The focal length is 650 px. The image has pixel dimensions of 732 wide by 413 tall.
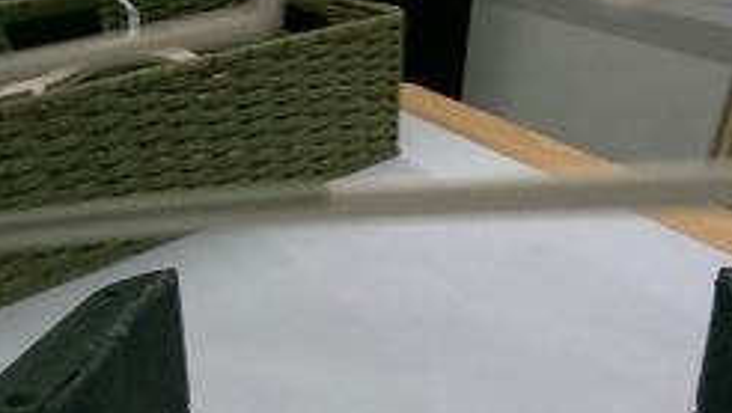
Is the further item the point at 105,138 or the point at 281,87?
the point at 281,87

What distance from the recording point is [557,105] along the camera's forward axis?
167.1 centimetres

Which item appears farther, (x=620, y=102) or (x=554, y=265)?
(x=620, y=102)

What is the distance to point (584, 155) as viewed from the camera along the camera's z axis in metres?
0.597

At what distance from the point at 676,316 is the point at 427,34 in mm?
1327

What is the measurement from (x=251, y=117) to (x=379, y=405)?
0.229 m

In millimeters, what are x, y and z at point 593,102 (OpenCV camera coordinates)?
(562, -253, 1602)

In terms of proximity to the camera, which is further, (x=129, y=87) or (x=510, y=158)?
(x=510, y=158)

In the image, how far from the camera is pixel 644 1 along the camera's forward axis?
1.429 m

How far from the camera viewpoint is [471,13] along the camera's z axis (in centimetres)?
174.6

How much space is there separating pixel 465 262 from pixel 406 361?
0.334 feet

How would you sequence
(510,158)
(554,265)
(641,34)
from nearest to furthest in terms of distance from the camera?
(554,265) → (510,158) → (641,34)

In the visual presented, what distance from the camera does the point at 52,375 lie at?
2.66 inches

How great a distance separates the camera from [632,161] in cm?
158.3

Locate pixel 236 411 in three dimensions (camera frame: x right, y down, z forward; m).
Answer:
(-0.065, 0.104, 0.321)

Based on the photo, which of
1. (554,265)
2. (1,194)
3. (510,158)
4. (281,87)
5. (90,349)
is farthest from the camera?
(510,158)

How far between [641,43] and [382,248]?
125.9cm

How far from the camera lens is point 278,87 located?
465 mm

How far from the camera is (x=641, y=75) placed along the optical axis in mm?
1494

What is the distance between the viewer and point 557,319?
37.4 centimetres

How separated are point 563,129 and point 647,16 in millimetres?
345

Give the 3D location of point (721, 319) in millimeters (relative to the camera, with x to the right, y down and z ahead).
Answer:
(53, 17, 93)
